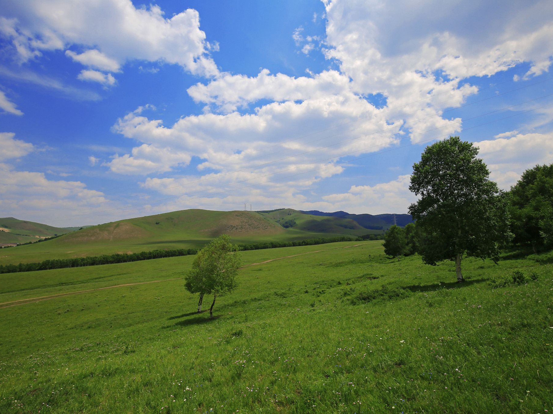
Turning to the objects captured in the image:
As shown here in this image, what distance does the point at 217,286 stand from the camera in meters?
36.3

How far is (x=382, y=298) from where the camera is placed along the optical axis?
2399 cm

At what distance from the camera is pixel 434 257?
2900 cm

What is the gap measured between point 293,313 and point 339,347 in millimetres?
11719

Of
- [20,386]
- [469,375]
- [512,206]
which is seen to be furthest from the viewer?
[512,206]

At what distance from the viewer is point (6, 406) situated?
10455 mm

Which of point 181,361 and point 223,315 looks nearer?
point 181,361

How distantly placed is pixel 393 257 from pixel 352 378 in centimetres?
7412

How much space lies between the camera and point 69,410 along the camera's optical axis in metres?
9.89

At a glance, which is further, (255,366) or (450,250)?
(450,250)

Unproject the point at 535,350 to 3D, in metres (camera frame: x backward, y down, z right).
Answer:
(-8.68, 5.24, 9.45)

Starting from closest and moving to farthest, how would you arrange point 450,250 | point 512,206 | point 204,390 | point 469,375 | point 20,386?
point 469,375 < point 204,390 < point 20,386 < point 450,250 < point 512,206

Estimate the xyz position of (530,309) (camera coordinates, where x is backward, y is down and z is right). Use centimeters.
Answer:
(-1197, 520, 1274)

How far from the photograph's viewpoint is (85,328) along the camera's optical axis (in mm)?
37061

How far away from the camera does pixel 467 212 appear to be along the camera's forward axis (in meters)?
27.0

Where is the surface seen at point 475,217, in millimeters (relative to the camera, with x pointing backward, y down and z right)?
(-26715, 1213, 22303)

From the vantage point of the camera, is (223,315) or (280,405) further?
(223,315)

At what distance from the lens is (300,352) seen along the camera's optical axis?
502 inches

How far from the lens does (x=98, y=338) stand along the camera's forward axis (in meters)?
29.8

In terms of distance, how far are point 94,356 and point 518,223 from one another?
195ft

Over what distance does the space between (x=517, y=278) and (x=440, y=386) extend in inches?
757

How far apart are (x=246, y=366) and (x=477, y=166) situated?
30.5 m

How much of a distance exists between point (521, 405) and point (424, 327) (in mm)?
6969
